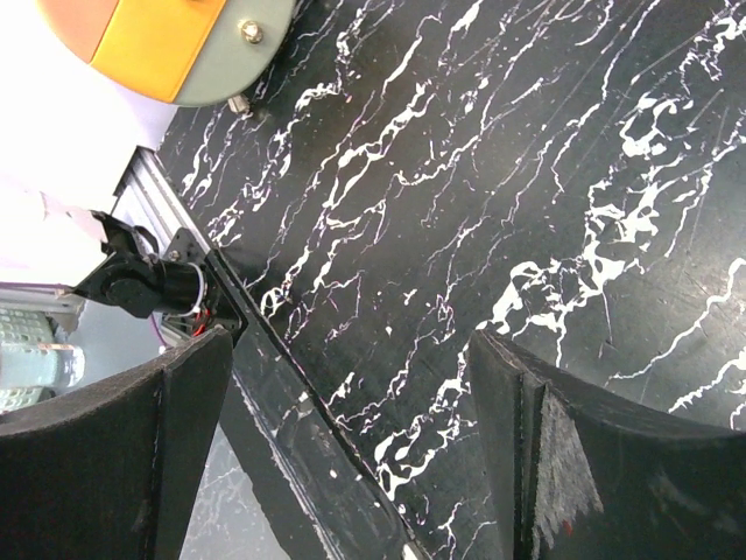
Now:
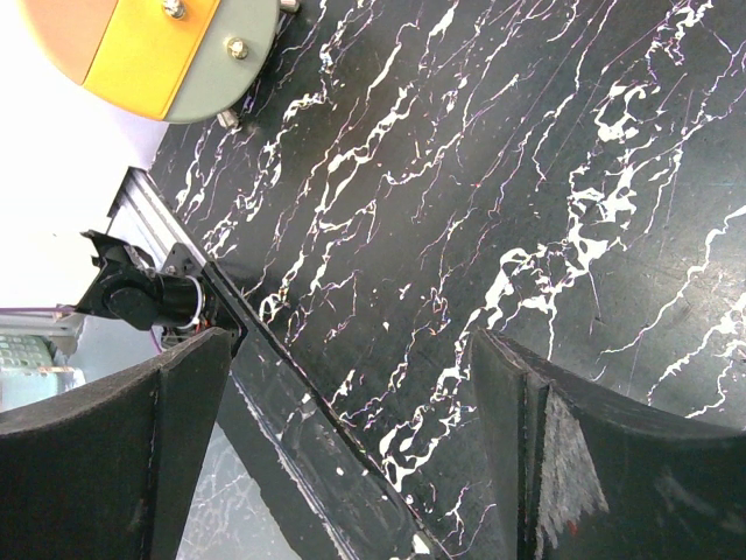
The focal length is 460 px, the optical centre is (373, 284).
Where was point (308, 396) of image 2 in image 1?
[305, 394]
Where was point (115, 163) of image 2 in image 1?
[124, 144]
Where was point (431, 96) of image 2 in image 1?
[450, 95]
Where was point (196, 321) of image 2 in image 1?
[197, 309]
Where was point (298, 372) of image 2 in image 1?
[297, 370]
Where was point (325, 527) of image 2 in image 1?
[315, 529]
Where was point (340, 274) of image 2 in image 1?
[345, 274]
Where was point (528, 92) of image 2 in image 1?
[552, 98]
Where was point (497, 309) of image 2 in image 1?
[504, 323]
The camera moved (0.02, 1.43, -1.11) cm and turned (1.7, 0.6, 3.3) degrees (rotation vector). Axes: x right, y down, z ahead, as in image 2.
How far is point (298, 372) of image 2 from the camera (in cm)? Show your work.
Match in image 1: (297, 370)
Lens distortion: small
Without the rotation = (297, 370) rotated by (-1.7, -0.6, -3.3) degrees = (297, 389)
Disparity in y = 389 − 372 = 17 px
Pixels from centre = 389 − 284 = 105 px
Depth = (focal length × move down − pixels from centre × move ahead) / disparity = (460 × 1.43 − 105 × (-1.11)) / 17 = (657.8 − (-116.55)) / 17 = 774.35 / 17 = 45.6 cm
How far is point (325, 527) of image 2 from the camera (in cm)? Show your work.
Match in image 1: (315, 529)
Lens distortion: small
Without the rotation = (315, 529) rotated by (-1.7, -0.6, -3.3) degrees = (324, 550)
Disparity in y = 550 − 527 = 23 px
Pixels from centre = 550 − 284 = 266 px
Depth = (focal length × move down − pixels from centre × move ahead) / disparity = (460 × 1.43 − 266 × (-1.11)) / 23 = (657.8 − (-295.26)) / 23 = 953.06 / 23 = 41.4 cm
